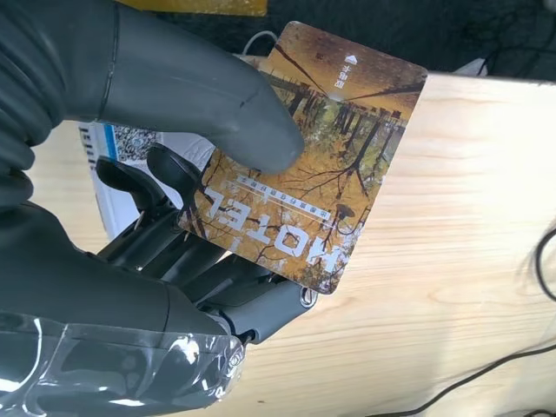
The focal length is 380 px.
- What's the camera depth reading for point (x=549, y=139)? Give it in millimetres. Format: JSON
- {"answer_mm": 253}
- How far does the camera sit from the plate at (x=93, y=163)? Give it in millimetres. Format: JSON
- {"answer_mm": null}
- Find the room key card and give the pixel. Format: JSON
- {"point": [311, 156]}
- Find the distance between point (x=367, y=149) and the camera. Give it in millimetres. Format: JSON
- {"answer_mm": 128}
